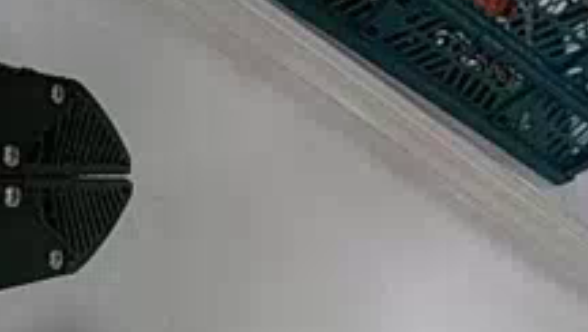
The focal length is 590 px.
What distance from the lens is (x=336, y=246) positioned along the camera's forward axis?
0.323 m

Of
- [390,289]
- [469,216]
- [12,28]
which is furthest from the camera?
[469,216]

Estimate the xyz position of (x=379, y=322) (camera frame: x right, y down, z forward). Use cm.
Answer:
(4.6, 8.4, 31.5)

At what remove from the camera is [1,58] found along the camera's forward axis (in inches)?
10.74

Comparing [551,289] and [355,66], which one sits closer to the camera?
[355,66]

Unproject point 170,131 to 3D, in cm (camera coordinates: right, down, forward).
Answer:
(-6.2, -1.7, 30.1)

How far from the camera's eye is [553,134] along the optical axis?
1.438 ft

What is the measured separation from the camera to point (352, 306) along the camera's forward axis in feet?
1.019

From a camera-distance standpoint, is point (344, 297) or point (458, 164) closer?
point (344, 297)

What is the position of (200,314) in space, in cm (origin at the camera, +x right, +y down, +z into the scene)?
(-4.2, 6.7, 26.6)

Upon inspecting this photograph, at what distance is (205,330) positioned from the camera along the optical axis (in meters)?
0.264

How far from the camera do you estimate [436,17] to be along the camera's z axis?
0.374 metres

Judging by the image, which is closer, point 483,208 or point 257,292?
point 257,292

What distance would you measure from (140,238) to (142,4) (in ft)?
0.450

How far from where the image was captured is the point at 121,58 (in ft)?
1.006

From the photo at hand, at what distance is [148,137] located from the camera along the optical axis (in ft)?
0.963

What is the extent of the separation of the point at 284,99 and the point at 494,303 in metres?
0.182

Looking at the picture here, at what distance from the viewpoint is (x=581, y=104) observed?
15.59 inches

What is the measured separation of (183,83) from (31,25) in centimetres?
7.8

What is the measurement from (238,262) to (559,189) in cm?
30.0

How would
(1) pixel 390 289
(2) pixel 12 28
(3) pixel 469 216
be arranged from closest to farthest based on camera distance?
(2) pixel 12 28 → (1) pixel 390 289 → (3) pixel 469 216

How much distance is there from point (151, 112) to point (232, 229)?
2.83 inches
